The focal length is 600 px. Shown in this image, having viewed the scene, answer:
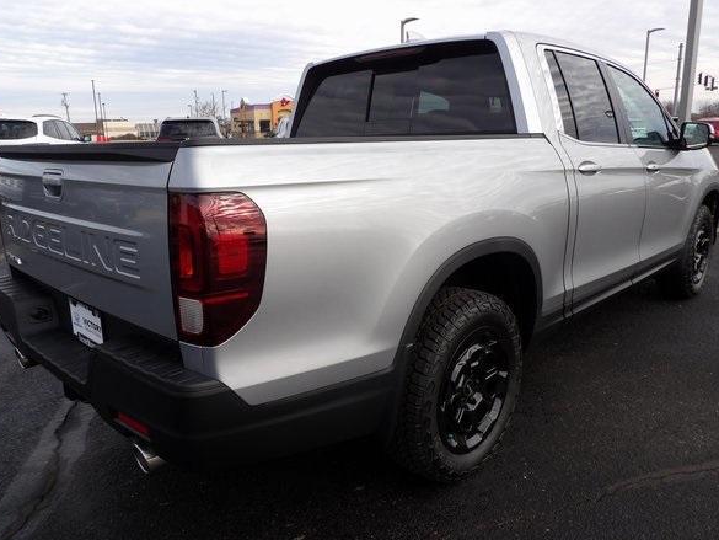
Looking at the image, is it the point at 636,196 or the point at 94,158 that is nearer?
the point at 94,158

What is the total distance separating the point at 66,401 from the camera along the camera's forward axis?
332cm

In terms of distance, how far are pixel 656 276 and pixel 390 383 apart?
3076mm

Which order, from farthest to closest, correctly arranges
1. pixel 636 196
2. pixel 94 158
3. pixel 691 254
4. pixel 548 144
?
pixel 691 254, pixel 636 196, pixel 548 144, pixel 94 158

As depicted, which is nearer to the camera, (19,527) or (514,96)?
(19,527)

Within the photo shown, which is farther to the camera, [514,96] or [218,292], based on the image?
[514,96]

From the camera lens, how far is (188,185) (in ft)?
5.19

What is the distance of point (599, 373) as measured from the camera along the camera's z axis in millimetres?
3532

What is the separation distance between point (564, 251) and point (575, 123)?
713 millimetres

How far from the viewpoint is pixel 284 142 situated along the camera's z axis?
5.76 feet

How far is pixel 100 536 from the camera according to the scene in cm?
217

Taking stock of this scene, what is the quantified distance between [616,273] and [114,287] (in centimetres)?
270

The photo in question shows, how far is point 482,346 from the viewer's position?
2.43 metres

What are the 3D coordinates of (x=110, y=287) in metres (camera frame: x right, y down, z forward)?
(-0.81, 0.06, 1.95)

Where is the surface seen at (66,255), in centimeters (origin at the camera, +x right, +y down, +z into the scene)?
(-105, -5, 215)

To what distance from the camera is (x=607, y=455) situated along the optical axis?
2.63 metres

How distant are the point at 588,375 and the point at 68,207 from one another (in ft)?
9.41

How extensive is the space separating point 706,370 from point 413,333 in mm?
2380

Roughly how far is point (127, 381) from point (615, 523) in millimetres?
1770

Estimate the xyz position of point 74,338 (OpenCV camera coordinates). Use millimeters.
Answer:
(-1123, 271, 2356)

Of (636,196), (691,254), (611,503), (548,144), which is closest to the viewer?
(611,503)

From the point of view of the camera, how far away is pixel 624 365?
3637 millimetres

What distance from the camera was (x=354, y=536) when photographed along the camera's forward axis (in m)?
2.15
